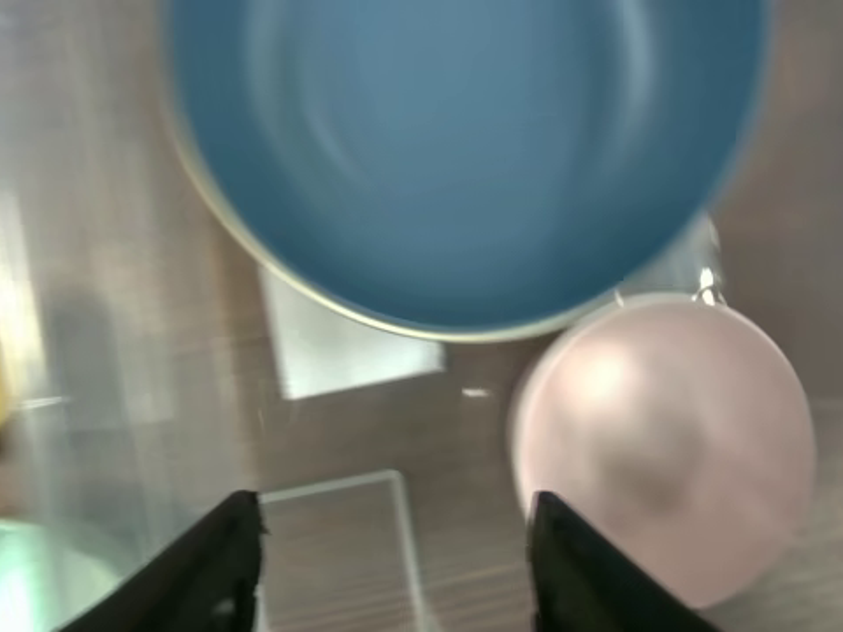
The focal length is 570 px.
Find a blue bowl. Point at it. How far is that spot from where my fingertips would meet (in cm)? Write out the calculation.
Where the fingertips would meet: pixel (394, 519), depth ≈ 9.5 cm
Blue bowl: pixel (459, 151), depth ≈ 25.5 cm
Ahead = object depth - fingertip depth = 25.5 - 9.5 = 16.0 cm
Right of the fingertips ≈ 2.7 cm
Down from the fingertips ≈ -10.8 cm
Straight-line distance = sqrt(ahead^2 + right^2 + down^2) = sqrt(16.0^2 + 2.7^2 + (-10.8)^2) = 19.5 cm
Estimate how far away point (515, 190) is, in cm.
25.4
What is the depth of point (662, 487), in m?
0.257
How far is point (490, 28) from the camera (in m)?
0.257
